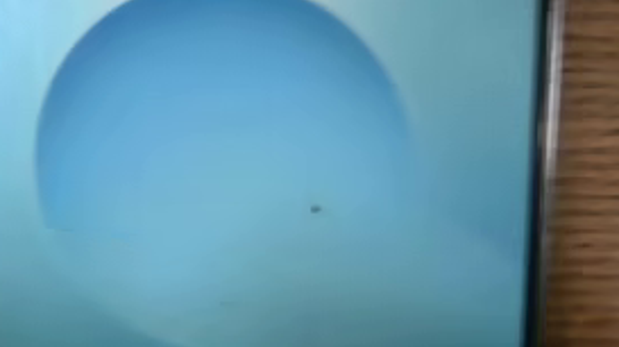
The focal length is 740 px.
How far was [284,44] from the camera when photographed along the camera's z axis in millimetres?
77

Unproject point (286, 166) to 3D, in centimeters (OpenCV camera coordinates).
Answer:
(-0.3, -0.1, 8.0)

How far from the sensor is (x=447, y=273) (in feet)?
0.277

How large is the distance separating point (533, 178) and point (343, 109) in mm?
23

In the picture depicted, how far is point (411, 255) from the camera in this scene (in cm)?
8.4

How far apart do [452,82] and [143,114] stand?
0.033 meters

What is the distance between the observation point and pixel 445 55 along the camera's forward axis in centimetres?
7.9

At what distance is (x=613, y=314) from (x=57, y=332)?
7.0cm

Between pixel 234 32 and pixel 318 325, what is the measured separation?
0.034 metres

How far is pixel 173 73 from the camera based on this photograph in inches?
3.06

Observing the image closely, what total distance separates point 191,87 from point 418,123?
0.025 m

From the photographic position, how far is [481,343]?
87mm

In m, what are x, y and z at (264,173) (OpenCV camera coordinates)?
(-0.005, 0.000, 0.080)

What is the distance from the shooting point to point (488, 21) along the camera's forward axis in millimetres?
78

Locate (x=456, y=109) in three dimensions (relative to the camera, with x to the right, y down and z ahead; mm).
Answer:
(16, -7, 80)

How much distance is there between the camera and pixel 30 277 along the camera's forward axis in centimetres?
8.3

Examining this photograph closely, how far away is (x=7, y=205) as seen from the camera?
0.081 m
